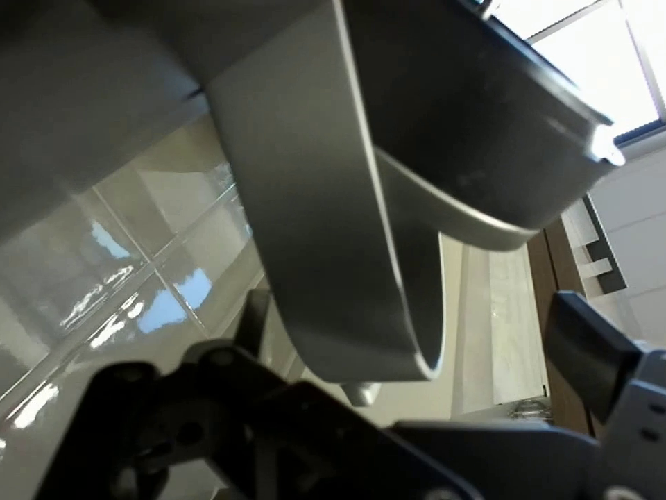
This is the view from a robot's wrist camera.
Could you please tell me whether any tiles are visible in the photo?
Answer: Yes, there are.
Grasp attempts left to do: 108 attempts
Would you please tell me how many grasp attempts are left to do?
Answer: There are 108 attempts left to do.
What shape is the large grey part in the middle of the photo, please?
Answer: It is a flat band bent into a rounded loop.
Tell me the distance from the camera to point (537, 177).
Answer: Around 13.4 centimetres
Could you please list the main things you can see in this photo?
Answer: I can see a grey looped handle on a dark object, black gripper parts, shiny tiles, a brown strip and a bright window.
Point (631, 262) — depth?
Answer: Around 254.4 centimetres
